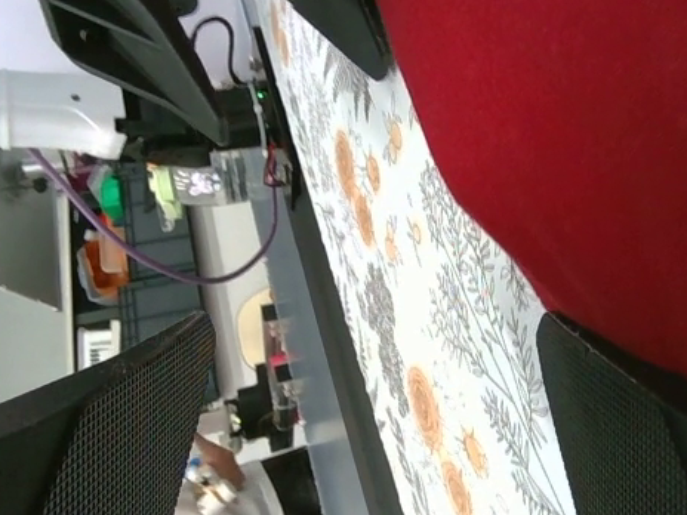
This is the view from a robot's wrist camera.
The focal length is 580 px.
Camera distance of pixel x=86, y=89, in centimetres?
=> Roughly 49.6 cm
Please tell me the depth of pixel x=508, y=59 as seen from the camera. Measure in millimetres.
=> Roughly 127 mm
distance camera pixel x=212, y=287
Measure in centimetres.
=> Roughly 266.9 cm
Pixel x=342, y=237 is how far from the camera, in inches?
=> Roughly 15.1 in
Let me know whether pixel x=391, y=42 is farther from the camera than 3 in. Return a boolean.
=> True
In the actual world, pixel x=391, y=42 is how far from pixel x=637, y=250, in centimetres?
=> Roughly 12.6 cm
